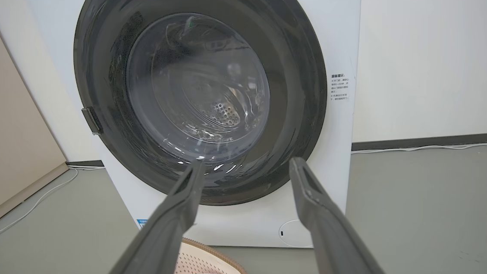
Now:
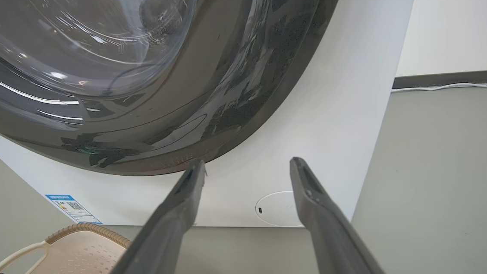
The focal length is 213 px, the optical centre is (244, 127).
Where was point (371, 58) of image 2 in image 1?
[338, 149]
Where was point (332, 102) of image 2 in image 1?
[322, 167]
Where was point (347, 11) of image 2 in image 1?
[324, 131]
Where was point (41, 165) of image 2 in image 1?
[142, 195]
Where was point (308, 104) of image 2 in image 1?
[310, 167]
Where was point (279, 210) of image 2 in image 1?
[295, 233]
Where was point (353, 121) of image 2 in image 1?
[334, 176]
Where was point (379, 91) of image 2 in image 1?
[344, 162]
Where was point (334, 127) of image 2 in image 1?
[324, 179]
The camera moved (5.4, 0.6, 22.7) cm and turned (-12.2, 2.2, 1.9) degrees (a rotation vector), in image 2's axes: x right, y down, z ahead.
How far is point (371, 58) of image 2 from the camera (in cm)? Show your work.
Same point in image 1: (338, 149)
Lens distortion: small
Corrected for the turn = (338, 149) rotated by (12.2, -2.2, -1.9) degrees = (328, 101)
Parallax in x = 328 − 371 = -43 px
Pixels from centre = 328 − 244 = 84 px
Depth = (focal length × move right − pixels from centre × move ahead) ÷ parallax = (213 × 5.4 − 84 × 22.7) ÷ (-43) = (1150.2 − 1906.8) ÷ (-43) = -756.6 ÷ (-43) = 17.6 cm
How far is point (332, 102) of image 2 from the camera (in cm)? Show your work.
Same point in image 1: (322, 167)
Lens distortion: small
Corrected for the turn = (322, 167) rotated by (12.2, -2.2, -1.9) degrees = (312, 119)
Parallax in x = 312 − 332 = -20 px
Pixels from centre = 312 − 244 = 68 px
Depth = (focal length × move right − pixels from centre × move ahead) ÷ parallax = (213 × 5.4 − 68 × 22.7) ÷ (-20) = (1150.2 − 1543.6) ÷ (-20) = -393.4 ÷ (-20) = 19.7 cm
